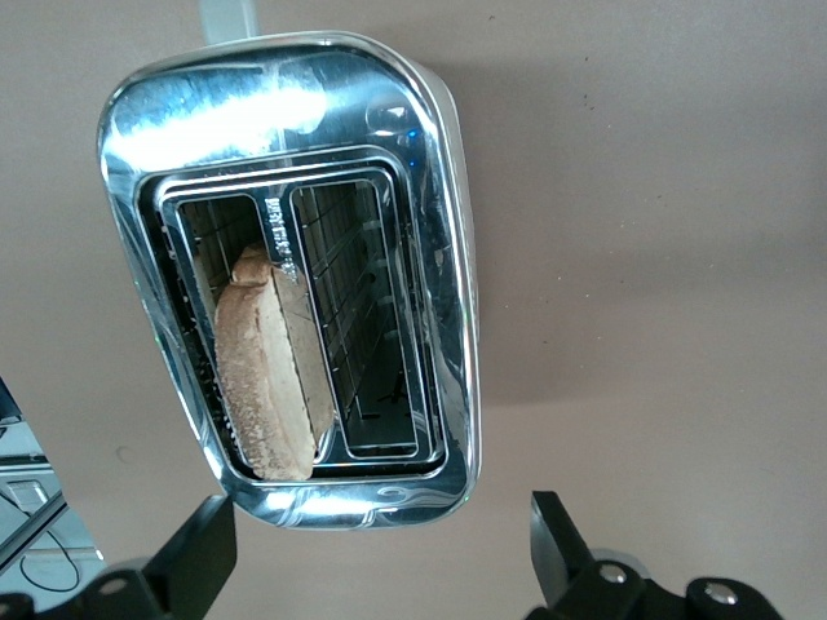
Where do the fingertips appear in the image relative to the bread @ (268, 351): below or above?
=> Below.
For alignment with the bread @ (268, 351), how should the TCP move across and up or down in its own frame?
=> 50 mm to the left and 44 mm up.
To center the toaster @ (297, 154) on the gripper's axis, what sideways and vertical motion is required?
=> 37 mm to the left and 123 mm up.
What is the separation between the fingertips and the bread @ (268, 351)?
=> 78 mm.
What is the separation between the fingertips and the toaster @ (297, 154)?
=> 135 mm.
